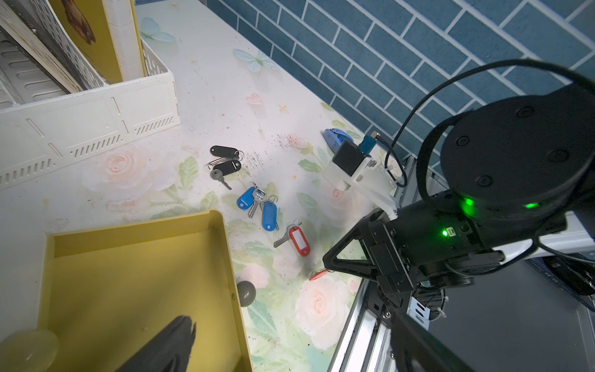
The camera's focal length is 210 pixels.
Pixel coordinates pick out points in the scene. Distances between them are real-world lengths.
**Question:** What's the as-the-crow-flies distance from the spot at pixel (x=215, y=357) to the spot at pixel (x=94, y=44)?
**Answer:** 44.2 cm

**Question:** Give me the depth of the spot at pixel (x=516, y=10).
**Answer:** 32.8 cm

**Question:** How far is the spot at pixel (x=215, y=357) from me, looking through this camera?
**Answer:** 24.1 cm

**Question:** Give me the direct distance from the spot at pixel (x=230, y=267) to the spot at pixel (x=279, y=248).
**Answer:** 9.8 cm

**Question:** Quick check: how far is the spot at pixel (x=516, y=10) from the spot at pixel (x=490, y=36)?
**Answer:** 3.5 cm

